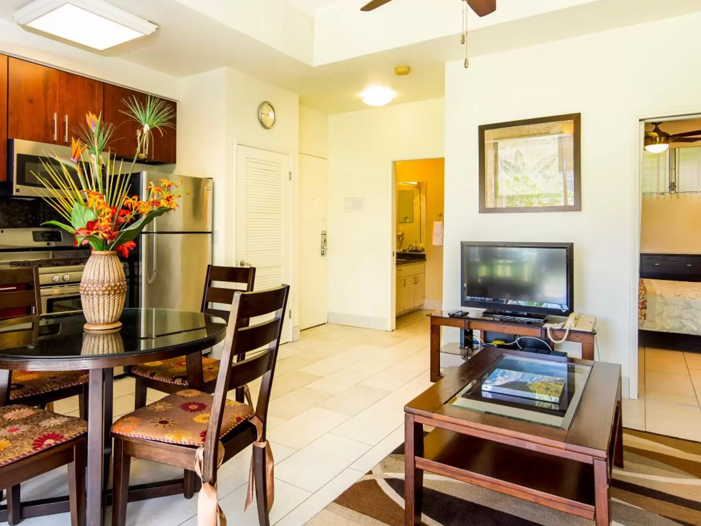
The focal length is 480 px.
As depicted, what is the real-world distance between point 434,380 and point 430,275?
3.99m

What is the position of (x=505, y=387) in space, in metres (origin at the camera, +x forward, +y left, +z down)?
(2.25, -0.68, 0.55)

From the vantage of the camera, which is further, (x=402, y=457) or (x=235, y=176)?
(x=235, y=176)

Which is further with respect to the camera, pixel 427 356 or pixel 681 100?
pixel 427 356

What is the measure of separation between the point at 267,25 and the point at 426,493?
3356mm

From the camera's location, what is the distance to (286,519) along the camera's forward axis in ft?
6.60

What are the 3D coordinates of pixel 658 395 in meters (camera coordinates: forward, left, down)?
(3.81, -2.23, 0.97)

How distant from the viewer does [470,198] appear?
4.25 meters

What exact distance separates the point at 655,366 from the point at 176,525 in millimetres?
4334

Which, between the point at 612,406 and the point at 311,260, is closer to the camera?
the point at 612,406

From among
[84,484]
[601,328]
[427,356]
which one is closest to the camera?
[84,484]

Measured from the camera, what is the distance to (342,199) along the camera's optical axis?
5.98 meters

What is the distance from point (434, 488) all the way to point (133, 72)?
13.0ft

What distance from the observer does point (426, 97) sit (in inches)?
208

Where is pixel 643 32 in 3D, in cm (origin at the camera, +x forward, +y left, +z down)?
(360, -208, -166)

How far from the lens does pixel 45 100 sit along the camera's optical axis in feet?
10.9

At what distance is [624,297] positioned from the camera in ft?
12.4

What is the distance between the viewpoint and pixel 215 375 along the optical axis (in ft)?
7.58

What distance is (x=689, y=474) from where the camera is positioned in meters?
2.57

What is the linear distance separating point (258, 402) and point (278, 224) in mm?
3163

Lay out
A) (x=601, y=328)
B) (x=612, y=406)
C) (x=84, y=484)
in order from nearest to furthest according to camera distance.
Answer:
(x=84, y=484) < (x=612, y=406) < (x=601, y=328)

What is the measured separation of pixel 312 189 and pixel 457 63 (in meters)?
2.24

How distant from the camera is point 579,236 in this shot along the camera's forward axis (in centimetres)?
389
